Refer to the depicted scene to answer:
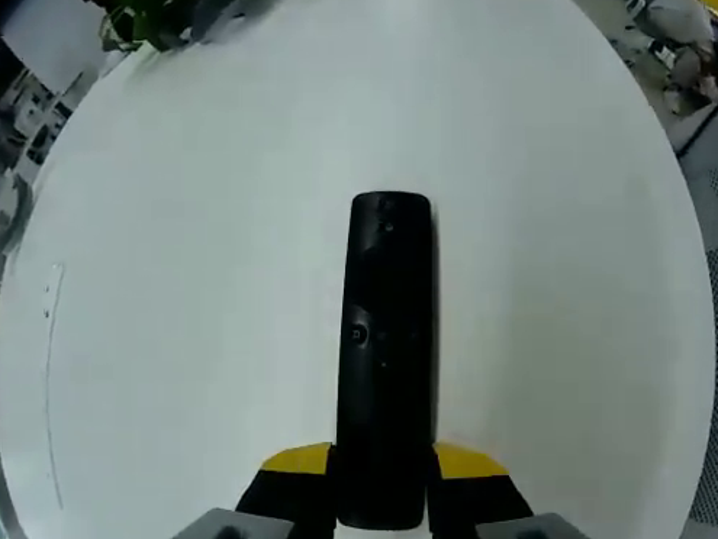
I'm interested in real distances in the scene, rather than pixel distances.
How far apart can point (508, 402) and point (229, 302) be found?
152mm

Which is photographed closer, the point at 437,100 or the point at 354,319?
the point at 354,319

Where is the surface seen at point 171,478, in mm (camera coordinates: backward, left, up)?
(-135, 125, -130)

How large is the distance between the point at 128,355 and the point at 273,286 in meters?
0.132

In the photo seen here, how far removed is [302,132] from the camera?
189mm

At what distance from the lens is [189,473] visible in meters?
0.135

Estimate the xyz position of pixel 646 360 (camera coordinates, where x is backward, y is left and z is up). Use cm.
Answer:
(-10.3, -15.1, -4.5)

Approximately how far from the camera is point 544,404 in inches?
4.41

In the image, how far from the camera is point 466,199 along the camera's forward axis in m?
0.151

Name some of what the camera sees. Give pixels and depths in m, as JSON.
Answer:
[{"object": "remote control", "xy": [386, 355], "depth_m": 0.115}]

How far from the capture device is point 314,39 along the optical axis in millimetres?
233

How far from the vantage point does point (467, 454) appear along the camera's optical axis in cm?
8.4

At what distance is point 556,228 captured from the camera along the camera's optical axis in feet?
0.446

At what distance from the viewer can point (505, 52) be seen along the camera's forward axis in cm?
18.6

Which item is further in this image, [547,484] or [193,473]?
[193,473]

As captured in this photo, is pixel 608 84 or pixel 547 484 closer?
pixel 547 484

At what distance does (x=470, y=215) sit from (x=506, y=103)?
0.317 feet

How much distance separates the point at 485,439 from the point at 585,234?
118 mm
